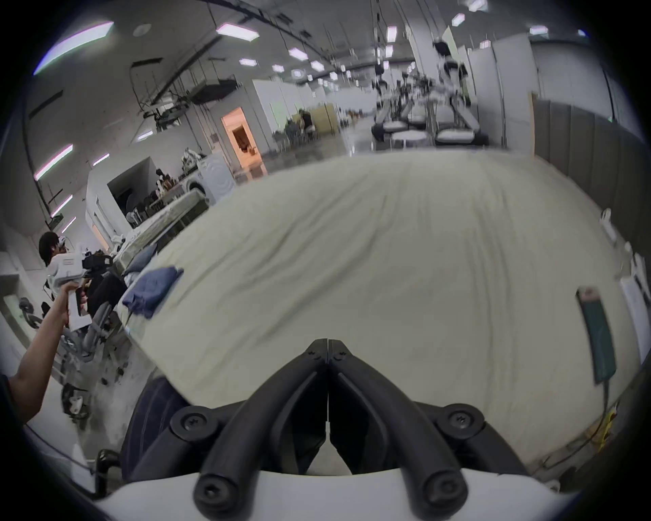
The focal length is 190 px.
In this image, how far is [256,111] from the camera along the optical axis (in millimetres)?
5359

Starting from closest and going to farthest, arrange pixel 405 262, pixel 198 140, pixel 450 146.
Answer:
pixel 405 262
pixel 450 146
pixel 198 140

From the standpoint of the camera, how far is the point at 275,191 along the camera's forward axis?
813mm

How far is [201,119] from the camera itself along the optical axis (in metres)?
5.072

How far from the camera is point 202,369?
24.1 centimetres

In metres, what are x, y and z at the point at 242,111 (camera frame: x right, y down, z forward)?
(-3.090, -5.614, 5.375)

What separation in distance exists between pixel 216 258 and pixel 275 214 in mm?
234

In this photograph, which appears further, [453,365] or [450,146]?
[450,146]

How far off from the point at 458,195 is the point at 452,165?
28.2 centimetres

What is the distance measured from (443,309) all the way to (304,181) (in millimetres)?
753

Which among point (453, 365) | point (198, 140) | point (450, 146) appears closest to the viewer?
point (453, 365)

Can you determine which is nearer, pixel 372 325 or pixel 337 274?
pixel 372 325

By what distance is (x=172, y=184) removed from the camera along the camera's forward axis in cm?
229.7

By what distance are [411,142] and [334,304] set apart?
4.806ft

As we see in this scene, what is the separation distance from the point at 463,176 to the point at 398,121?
3.654 m

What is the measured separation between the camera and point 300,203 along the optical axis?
1.991ft

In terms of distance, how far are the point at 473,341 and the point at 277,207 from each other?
2.107 feet

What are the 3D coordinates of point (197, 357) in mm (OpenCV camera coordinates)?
(-225, 168, 263)

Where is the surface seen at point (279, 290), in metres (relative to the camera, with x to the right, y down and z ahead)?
(-0.080, 0.052, 0.331)

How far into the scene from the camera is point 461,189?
0.421 m

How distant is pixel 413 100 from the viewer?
3.172m

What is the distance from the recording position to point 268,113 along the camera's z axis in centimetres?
555.9

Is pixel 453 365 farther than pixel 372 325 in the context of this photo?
No
